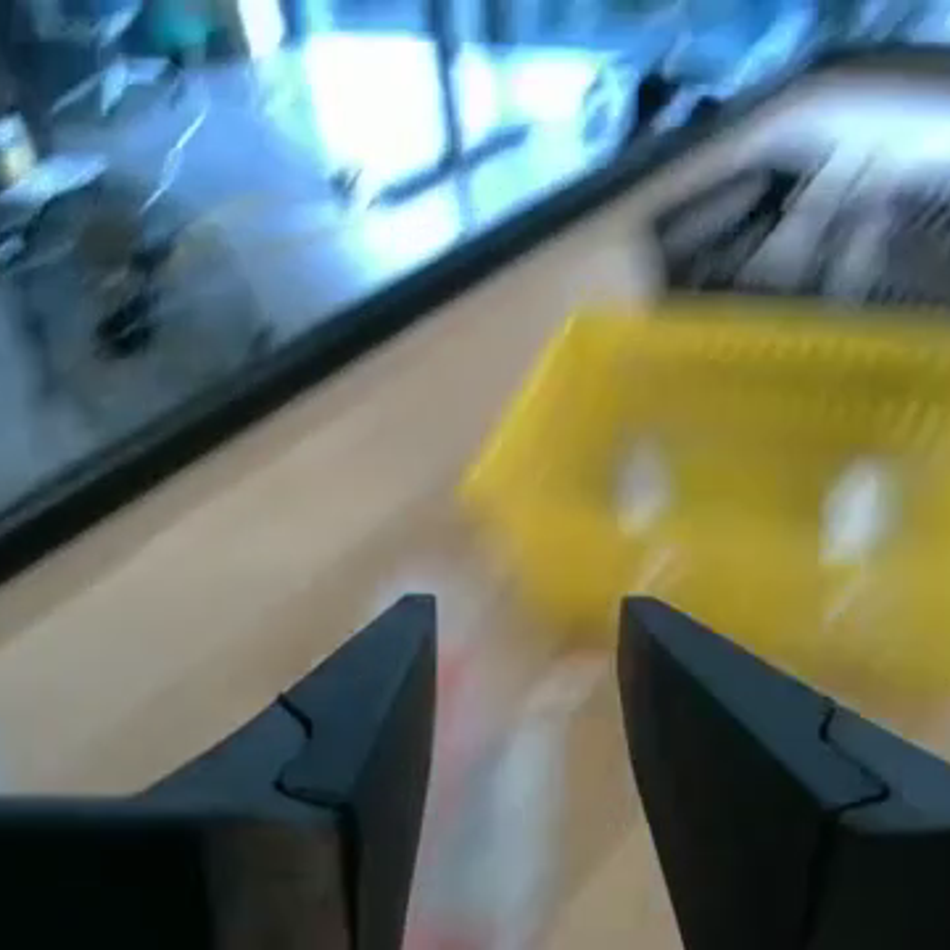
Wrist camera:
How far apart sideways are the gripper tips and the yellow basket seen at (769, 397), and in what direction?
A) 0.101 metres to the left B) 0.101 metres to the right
B
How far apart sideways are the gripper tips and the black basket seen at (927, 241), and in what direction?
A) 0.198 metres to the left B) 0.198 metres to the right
B
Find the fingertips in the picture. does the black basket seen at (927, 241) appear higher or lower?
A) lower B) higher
B
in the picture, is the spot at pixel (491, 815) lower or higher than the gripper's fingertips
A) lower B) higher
A
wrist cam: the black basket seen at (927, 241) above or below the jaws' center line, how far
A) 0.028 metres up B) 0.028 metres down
A
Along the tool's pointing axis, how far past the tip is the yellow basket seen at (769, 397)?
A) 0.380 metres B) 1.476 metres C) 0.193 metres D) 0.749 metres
C
